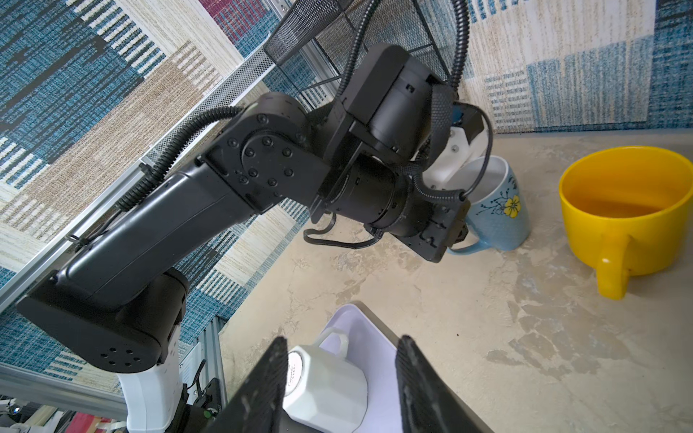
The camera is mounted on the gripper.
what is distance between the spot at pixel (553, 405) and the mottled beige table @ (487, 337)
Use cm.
About 7.5 centimetres.

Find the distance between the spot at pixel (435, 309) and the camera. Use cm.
About 35.2 centimetres.

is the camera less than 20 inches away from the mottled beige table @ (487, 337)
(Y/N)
Y.

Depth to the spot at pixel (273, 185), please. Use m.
About 0.174 metres.

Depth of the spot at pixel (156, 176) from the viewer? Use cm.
About 18.7 centimetres.

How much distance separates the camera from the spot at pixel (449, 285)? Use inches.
About 14.2 inches.

